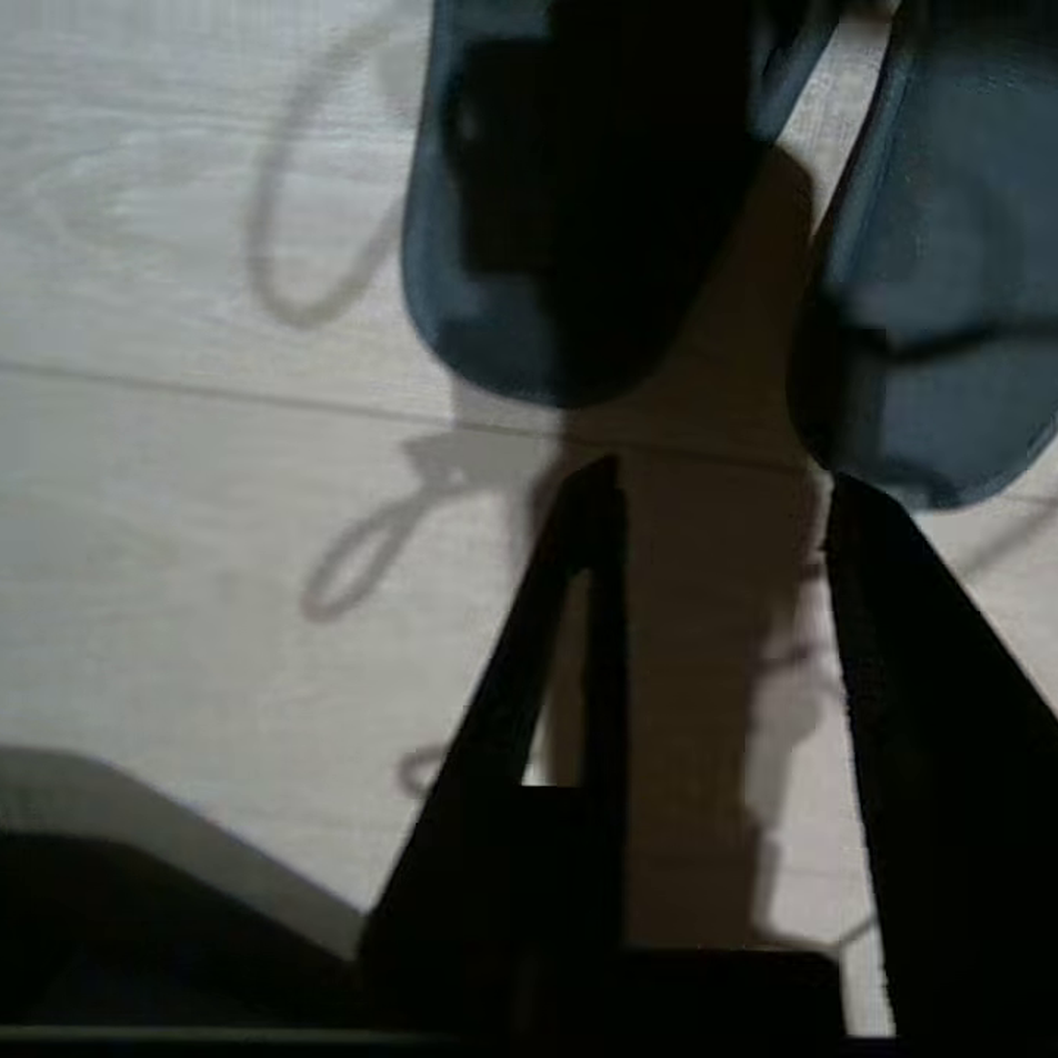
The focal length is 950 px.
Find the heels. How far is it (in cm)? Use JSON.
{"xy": [594, 178], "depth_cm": 23.9}
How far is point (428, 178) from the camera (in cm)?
24.3
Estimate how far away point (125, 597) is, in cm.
33.2
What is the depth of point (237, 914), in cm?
43.6
